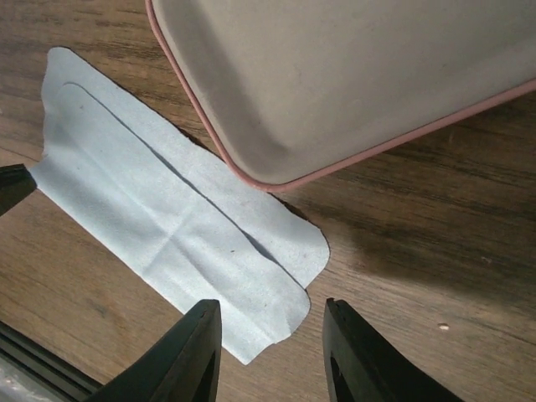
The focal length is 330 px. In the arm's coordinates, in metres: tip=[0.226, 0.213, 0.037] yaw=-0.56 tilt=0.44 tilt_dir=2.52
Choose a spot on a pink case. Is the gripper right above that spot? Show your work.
Pink case: pixel (302, 90)
Spot straight below the gripper: (303, 269)
Error right in the image: about -0.002 m
Error up in the image: about 0.061 m
Image right, in the arm's axes = (cos(yaw), sin(yaw)) = (cos(-0.56), sin(-0.56)) = (0.847, -0.531)
Image up, in the arm's axes = (-sin(yaw), cos(yaw)) = (0.531, 0.847)
Move = error right * image right + error up * image up = -0.002 * (0.847, -0.531) + 0.061 * (0.531, 0.847) = (0.031, 0.053) m
Target = tip + move = (0.226, 0.213) + (0.031, 0.053) = (0.257, 0.266) m
Length of the move = sqrt(0.031^2 + 0.053^2) = 0.061 m
Lined up (within 0.02 m)? 0.061 >= 0.02, so no
